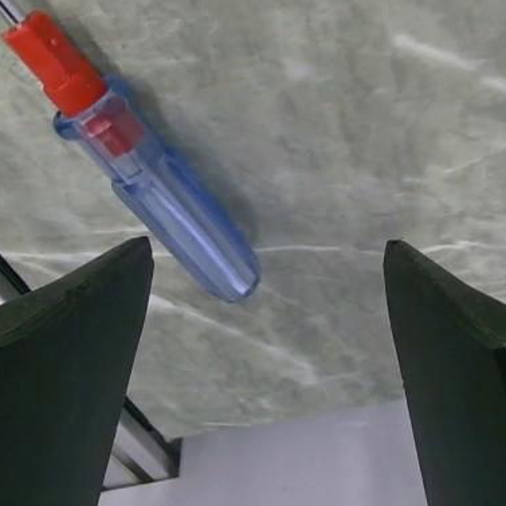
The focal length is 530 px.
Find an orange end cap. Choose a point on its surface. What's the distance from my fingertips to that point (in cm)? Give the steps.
Where the fingertips would meet: pixel (263, 250), depth ~ 14.9 cm
Orange end cap: pixel (74, 86), depth ~ 12.3 cm
Ahead = object depth - fingertip depth = 12.3 - 14.9 = -2.6 cm
Right of the fingertips ~ -4.3 cm
Down from the fingertips ~ -4.1 cm
Total distance = sqrt(ahead**2 + right**2 + down**2) = sqrt((-2.6)**2 + (-4.3)**2 + (-4.1)**2) = 6.5 cm
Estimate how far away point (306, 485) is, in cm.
26.9
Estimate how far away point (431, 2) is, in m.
0.129
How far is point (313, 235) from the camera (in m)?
0.179
